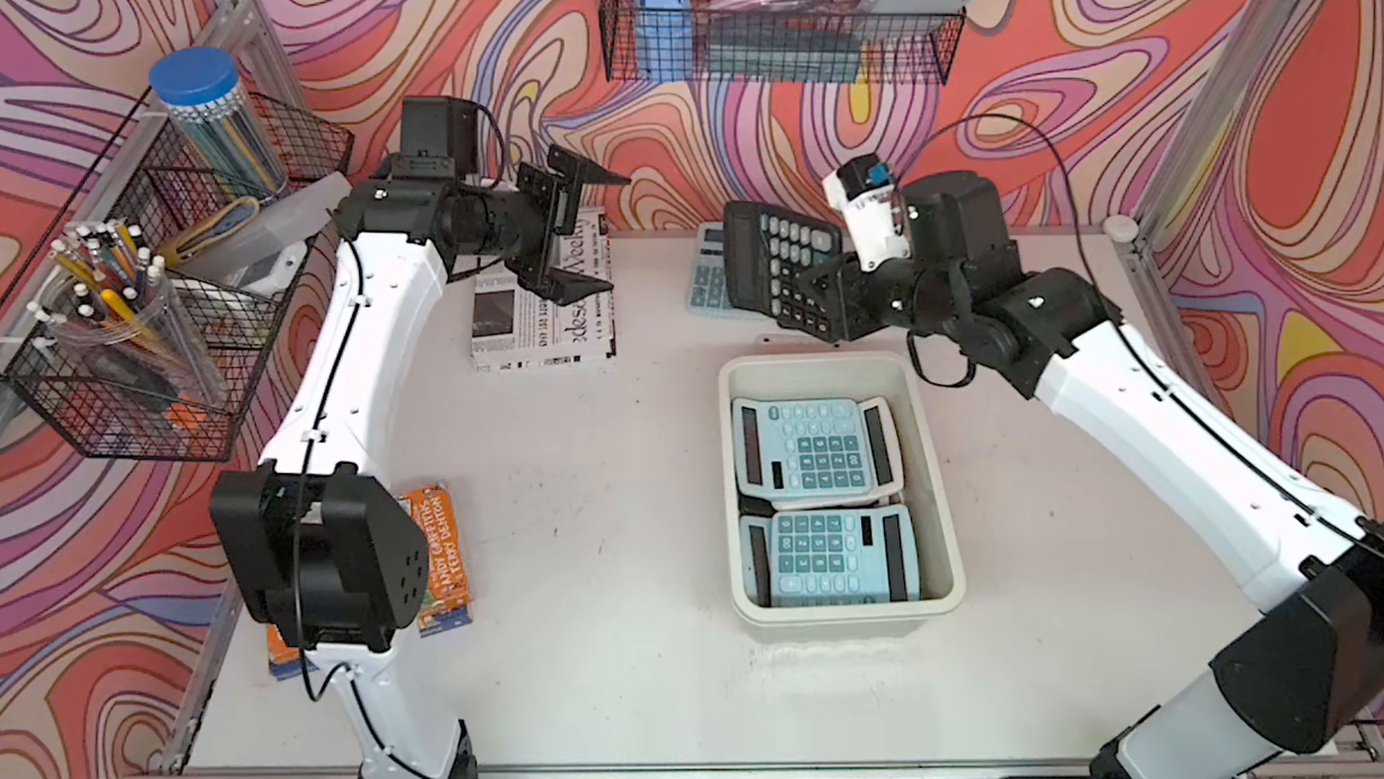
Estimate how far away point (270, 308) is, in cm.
72.9
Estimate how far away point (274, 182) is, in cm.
80.7
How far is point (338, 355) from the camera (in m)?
0.514
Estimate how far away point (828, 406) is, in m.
0.935
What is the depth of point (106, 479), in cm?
76.7
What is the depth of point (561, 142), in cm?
114.3
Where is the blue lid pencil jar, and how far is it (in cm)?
(237, 148), 75.1 cm
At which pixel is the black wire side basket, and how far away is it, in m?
(147, 323), 0.626 m
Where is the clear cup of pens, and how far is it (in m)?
(110, 300), 0.573 m
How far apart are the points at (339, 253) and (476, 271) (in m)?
0.151
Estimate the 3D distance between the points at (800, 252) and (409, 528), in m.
0.420
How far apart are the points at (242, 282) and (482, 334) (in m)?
0.346
